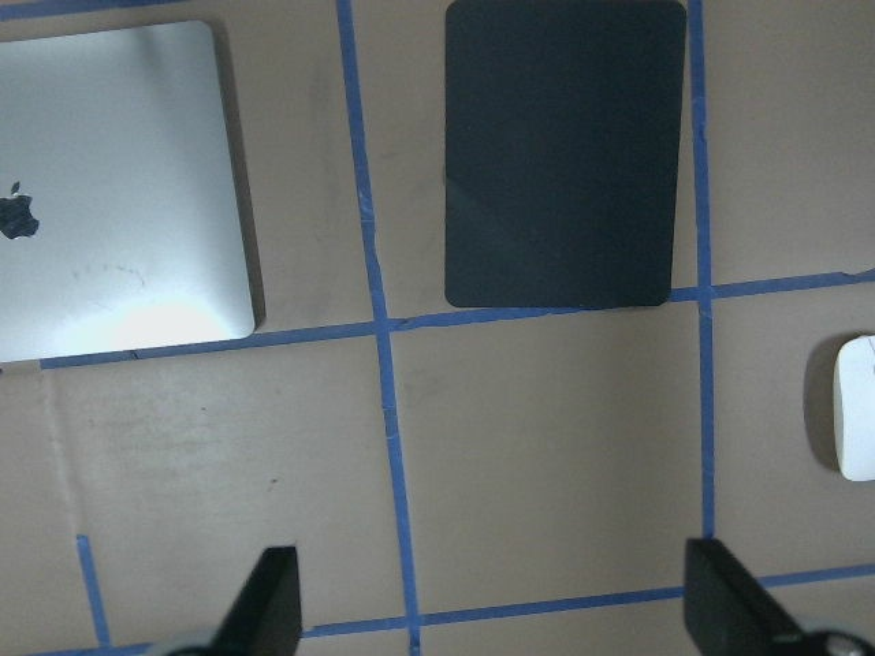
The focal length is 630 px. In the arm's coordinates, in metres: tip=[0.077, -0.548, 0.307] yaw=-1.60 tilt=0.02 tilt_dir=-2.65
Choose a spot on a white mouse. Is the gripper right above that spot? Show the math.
White mouse: at (849, 451)
Going straight down, the gripper lands at: (453, 358)
Gap right in the picture ≈ 0.300 m
Gap up in the picture ≈ -0.077 m
Picture right, in the arm's axes = (cos(yaw), sin(yaw)) = (cos(-1.60), sin(-1.60)) = (-0.029, -1.000)
Picture up, in the arm's axes = (-sin(yaw), cos(yaw)) = (1.000, -0.029)
Move = gap right * picture right + gap up * picture up = 0.300 * (-0.029, -1.000) + (-0.077) * (1.000, -0.029) = (-0.086, -0.298) m
Target = tip + move = (0.077, -0.548) + (-0.086, -0.298) = (-0.009, -0.846) m
Distance to move = sqrt((-0.086)^2 + (-0.298)^2) = 0.310 m
Lined up (within 0.02 m)? 0.310 >= 0.02, so no
